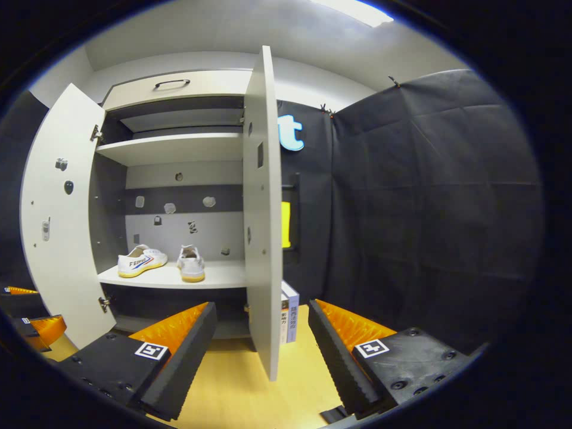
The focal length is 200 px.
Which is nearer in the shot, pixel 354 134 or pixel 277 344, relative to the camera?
pixel 277 344

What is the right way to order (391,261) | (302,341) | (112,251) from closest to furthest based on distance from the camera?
(112,251) → (302,341) → (391,261)

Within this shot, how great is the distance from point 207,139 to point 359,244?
89.7 cm

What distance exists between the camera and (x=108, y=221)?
0.430 m

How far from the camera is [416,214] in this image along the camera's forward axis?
68.1cm

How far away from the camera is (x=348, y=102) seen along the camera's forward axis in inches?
50.39

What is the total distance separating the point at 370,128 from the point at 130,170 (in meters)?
1.203

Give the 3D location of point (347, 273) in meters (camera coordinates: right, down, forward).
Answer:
(0.367, 0.379, 1.015)

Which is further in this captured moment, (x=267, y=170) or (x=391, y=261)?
(x=391, y=261)

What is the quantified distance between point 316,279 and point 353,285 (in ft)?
0.785

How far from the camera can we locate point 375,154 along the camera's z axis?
876 millimetres

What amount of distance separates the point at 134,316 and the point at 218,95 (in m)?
0.885

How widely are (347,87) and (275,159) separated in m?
1.765

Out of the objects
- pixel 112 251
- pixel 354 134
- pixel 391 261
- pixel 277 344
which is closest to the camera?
pixel 277 344

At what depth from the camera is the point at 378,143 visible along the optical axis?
85.0 cm

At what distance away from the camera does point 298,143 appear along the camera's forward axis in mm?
1036

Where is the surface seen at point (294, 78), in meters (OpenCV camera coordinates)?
(0.113, -1.208, 1.120)

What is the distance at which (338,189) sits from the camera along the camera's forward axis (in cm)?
111.7

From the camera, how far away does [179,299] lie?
608mm

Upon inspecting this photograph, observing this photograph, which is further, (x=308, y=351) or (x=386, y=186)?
(x=386, y=186)

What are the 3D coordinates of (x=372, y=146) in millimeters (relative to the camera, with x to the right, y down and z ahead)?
(476, -408, 886)

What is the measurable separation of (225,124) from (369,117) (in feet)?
2.577

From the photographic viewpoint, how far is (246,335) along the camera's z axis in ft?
1.453
